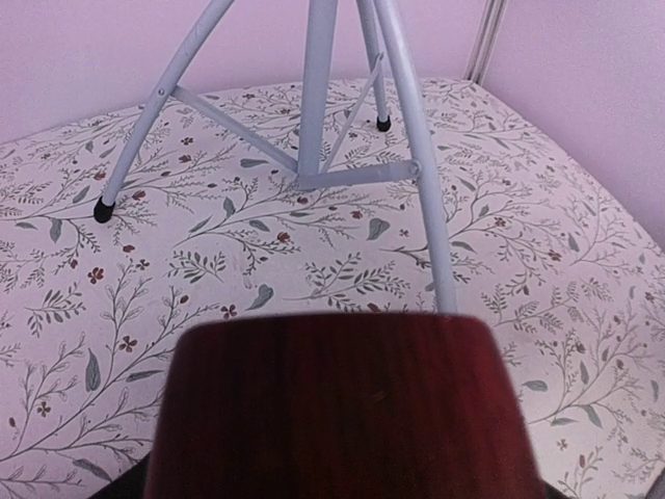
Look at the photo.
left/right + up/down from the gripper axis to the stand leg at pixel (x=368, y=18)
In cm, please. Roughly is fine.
right by 3 cm / up by 15 cm
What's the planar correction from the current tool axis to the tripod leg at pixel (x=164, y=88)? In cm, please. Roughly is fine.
left by 12 cm / up by 9 cm
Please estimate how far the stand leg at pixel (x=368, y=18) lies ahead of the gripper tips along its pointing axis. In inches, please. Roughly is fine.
10 in
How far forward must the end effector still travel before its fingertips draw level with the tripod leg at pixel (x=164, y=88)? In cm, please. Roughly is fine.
18 cm
